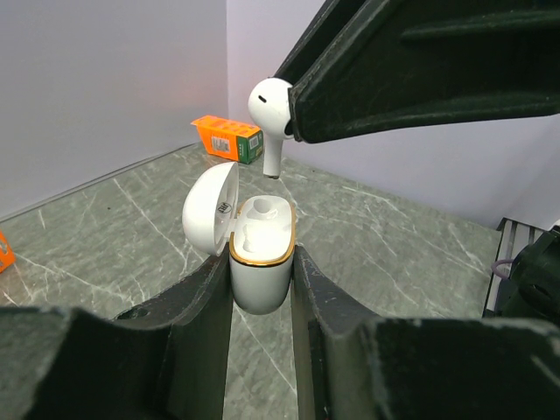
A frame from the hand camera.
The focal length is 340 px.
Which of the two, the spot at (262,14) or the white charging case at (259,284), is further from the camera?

the spot at (262,14)

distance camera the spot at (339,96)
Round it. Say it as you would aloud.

nine centimetres

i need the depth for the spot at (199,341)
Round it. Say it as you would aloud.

eight centimetres

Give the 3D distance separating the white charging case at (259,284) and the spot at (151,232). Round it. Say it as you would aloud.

fifty-one centimetres

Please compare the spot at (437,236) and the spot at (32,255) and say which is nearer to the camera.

the spot at (32,255)

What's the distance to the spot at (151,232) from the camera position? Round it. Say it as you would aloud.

fifty-eight centimetres

